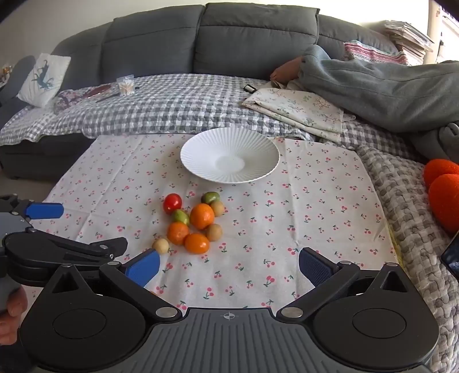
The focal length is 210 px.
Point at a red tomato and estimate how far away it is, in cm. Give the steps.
Pixel: (172, 202)
Edges: (163, 208), (180, 197)
Size in the image = sqrt((180 - 163)^2 + (208 - 197)^2) = 20 px
Physical size: about 3.6 cm
Distance = focal length * physical size / size in the image = 210 * 3.6 / 20 = 37.8 cm
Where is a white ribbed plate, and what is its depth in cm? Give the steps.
Pixel: (195, 160)
Edges: (180, 155), (279, 155)
Size in the image = 279 - 180 = 99 px
Physical size: about 21.6 cm
Distance = focal length * physical size / size in the image = 210 * 21.6 / 99 = 45.8 cm
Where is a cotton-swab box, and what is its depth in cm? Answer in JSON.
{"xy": [126, 85], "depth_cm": 68.4}
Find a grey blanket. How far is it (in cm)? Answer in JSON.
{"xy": [387, 85], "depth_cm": 46.1}
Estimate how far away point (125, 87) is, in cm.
68.8
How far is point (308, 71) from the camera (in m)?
0.614
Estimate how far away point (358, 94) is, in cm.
52.1
